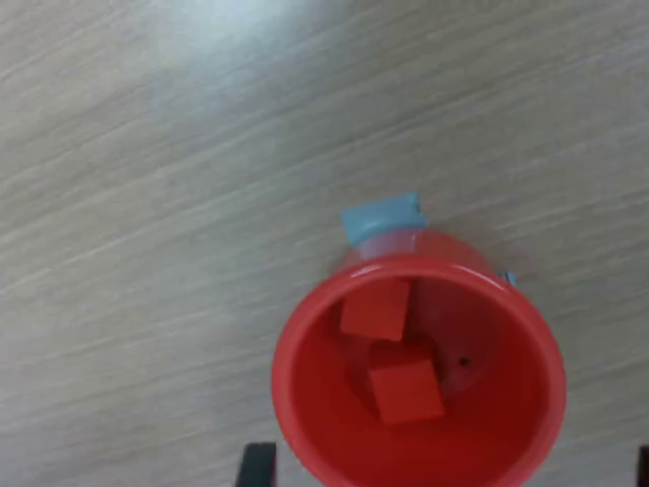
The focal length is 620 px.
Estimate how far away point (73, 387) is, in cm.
30.9
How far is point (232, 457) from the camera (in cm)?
30.8
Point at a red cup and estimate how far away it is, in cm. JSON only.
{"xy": [499, 365], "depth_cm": 25.6}
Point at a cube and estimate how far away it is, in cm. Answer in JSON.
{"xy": [375, 308], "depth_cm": 25.6}
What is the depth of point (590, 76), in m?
0.241
